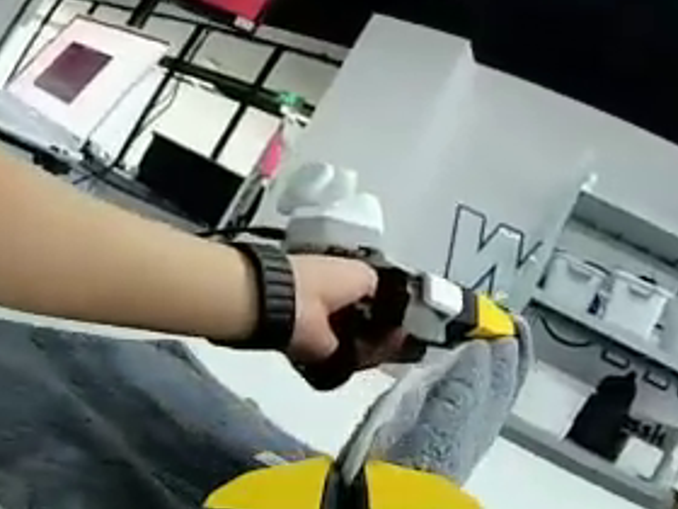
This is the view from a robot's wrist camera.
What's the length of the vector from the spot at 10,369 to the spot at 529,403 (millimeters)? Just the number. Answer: 2383
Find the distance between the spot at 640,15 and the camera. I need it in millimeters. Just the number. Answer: 2046
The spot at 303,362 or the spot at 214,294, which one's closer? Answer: spot at 214,294
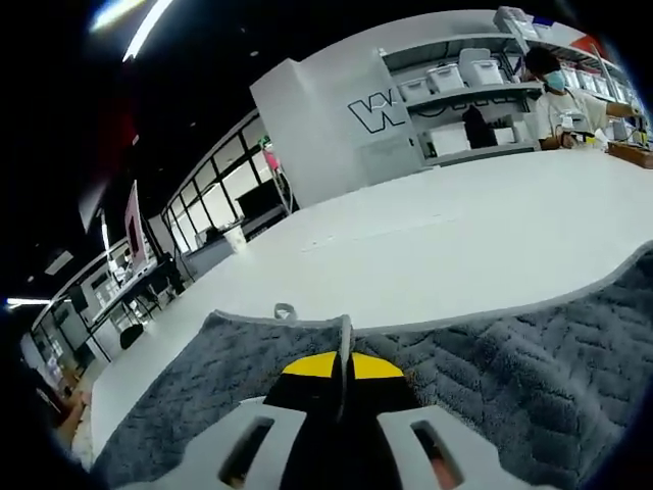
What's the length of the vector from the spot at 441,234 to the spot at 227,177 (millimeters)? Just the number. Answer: 4588
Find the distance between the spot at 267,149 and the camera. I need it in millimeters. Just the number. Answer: 2443
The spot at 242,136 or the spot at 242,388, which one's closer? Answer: spot at 242,388
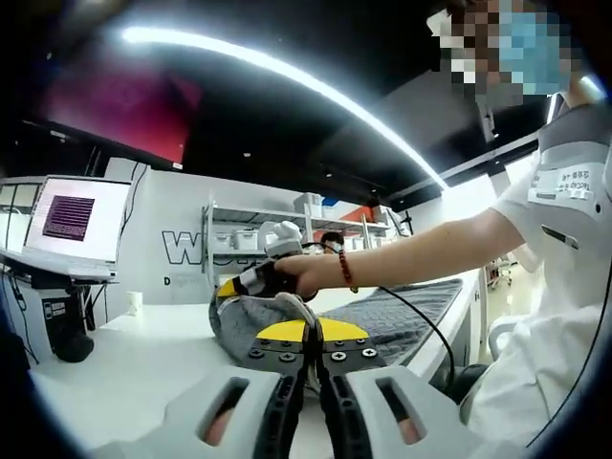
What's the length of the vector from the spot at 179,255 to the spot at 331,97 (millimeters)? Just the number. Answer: 2748
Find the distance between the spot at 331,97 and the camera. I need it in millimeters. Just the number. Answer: 1768
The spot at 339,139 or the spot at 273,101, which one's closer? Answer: spot at 273,101
